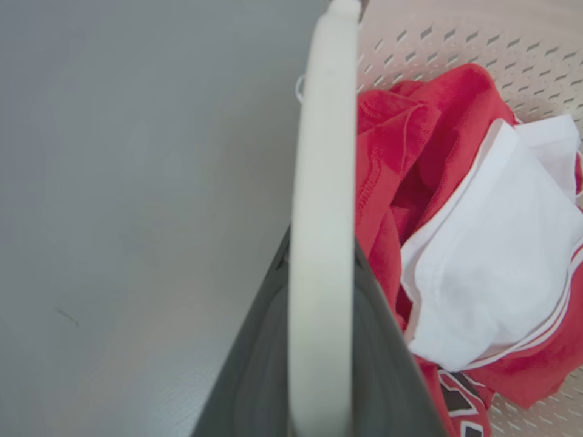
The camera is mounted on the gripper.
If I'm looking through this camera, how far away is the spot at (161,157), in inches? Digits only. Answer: 8.1
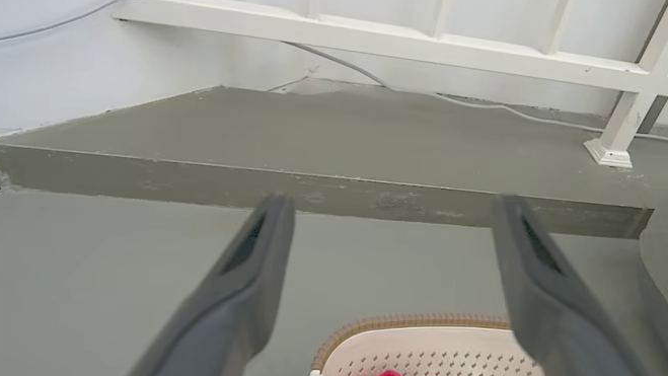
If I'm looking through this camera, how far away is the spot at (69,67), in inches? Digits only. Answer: 28.2
